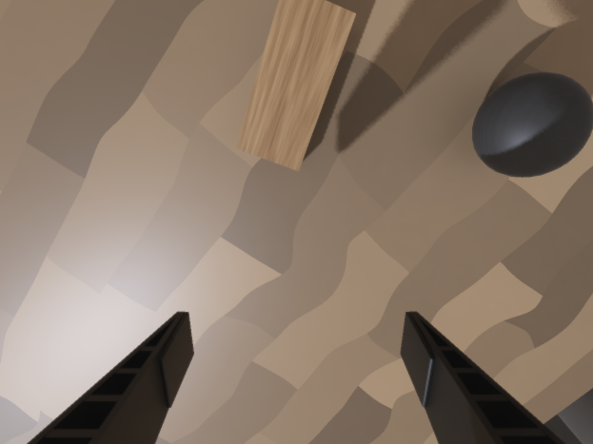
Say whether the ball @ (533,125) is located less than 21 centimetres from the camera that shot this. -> Yes.
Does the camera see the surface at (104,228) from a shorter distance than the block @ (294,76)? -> No.
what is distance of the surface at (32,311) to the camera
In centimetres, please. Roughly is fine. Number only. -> 20
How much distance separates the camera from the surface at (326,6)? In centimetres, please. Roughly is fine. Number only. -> 13
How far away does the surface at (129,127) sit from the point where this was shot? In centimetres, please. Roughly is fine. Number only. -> 16
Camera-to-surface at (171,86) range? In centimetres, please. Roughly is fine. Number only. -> 16
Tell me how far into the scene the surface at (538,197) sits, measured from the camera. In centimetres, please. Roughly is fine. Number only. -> 17
